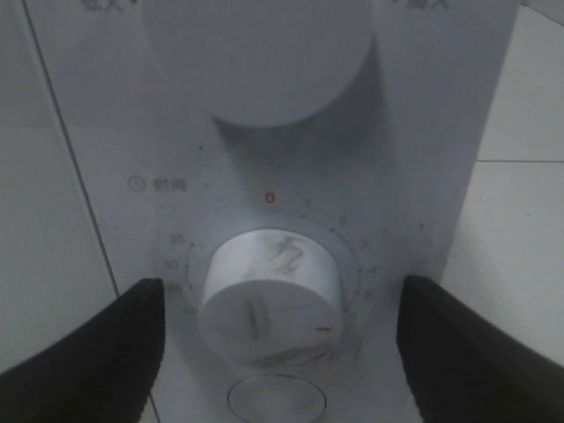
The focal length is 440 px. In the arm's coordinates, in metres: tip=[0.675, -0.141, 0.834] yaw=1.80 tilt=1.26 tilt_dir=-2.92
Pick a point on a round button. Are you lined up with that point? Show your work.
Round button: at (278, 402)
Spot straight below the gripper: (282, 308)
Gap right in the picture ≈ 0.000 m
Gap up in the picture ≈ 0.003 m
Picture right, in the arm's axes = (cos(yaw), sin(yaw)) = (cos(1.80), sin(1.80)) = (-0.227, 0.974)
Picture up, in the arm's axes = (-sin(yaw), cos(yaw)) = (-0.974, -0.227)
Move = gap right × picture right + gap up × picture up = 0.000 × (-0.227, 0.974) + 0.003 × (-0.974, -0.227) = (-0.003, -0.001) m
Goal = tip + move = (0.675, -0.141) + (-0.003, -0.001) = (0.672, -0.142) m
Distance to move = √((-0.003)² + (-0.001)²) = 0.003 m
Lined up (within 0.02 m)? 0.003 < 0.02, so yes
